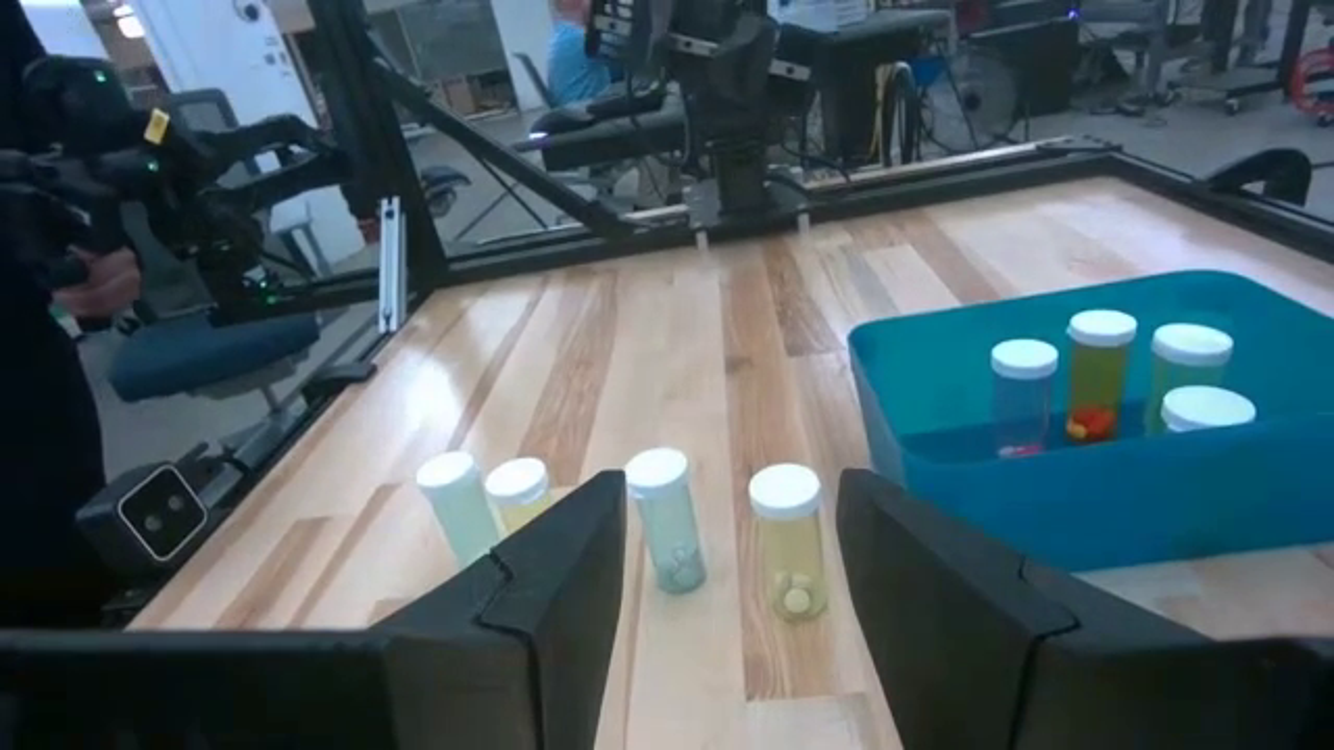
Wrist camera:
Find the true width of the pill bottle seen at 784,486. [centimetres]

roughly 2.2 cm

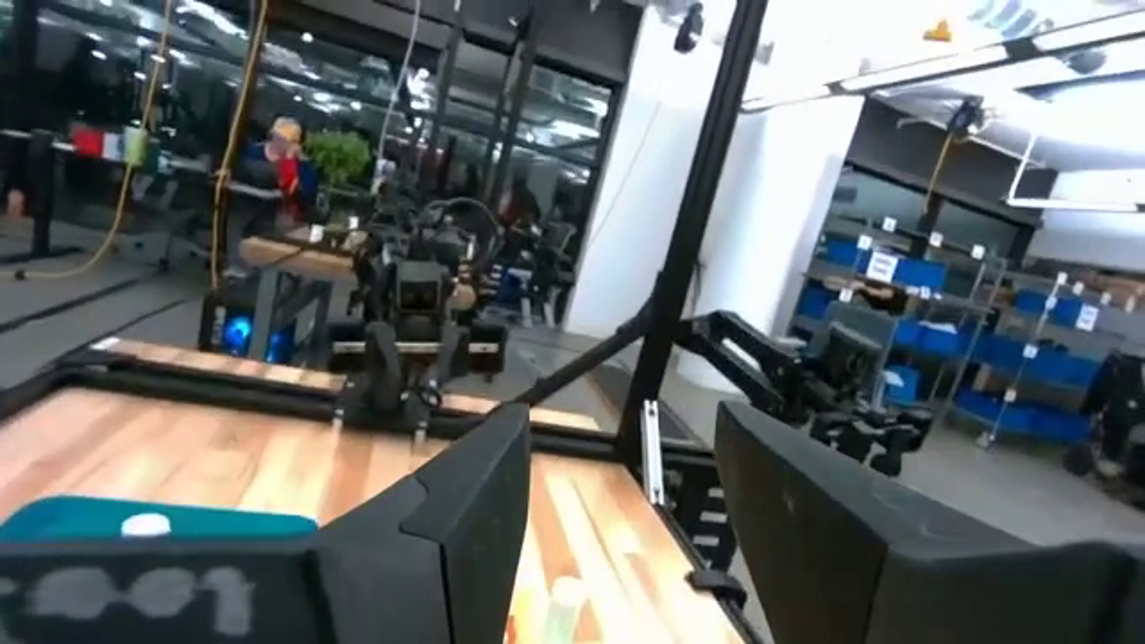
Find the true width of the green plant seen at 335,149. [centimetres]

roughly 24.1 cm

